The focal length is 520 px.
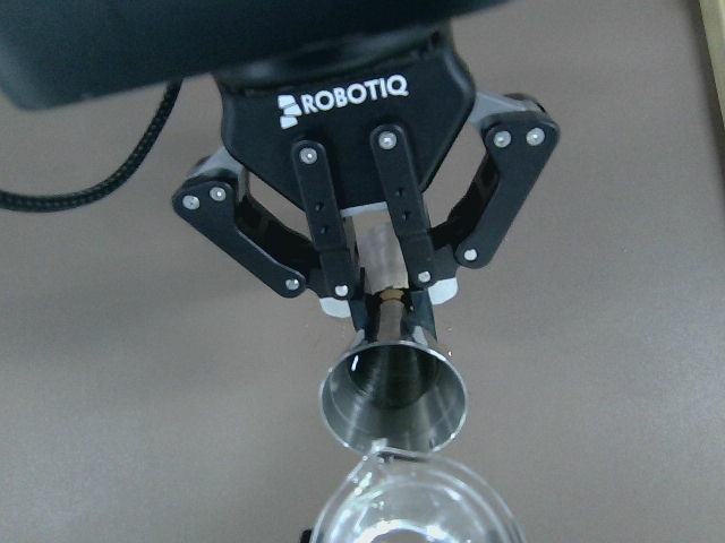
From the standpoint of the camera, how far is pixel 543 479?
0.343 metres

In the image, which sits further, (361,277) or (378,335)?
(361,277)

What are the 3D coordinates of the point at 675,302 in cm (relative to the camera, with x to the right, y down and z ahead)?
(20.4, 2.1, 34.2)

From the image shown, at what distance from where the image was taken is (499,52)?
0.353m

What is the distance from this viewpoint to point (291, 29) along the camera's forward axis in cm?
7.9

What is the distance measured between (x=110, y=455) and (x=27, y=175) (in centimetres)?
20.4

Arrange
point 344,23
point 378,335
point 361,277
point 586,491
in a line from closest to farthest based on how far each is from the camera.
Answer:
point 344,23
point 378,335
point 361,277
point 586,491

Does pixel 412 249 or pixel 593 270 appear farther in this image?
pixel 593 270

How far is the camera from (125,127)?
0.365 metres

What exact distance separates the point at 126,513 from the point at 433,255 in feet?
0.985

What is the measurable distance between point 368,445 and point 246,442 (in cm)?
19.5

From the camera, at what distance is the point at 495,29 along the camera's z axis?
35.4 cm

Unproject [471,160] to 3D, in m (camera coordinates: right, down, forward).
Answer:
(0.073, -0.074, 0.352)

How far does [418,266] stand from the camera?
201 millimetres

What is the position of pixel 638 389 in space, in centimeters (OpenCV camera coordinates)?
(17.9, 7.8, 34.1)

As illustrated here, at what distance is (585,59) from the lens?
0.350 metres

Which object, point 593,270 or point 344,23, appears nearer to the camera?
point 344,23

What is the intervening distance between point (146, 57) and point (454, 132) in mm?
112

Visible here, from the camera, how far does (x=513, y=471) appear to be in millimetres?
344

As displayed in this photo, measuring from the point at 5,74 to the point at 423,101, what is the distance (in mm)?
113

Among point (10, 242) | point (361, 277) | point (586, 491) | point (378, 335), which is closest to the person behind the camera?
point (378, 335)

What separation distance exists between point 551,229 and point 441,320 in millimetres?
95

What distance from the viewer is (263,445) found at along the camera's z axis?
35.3cm
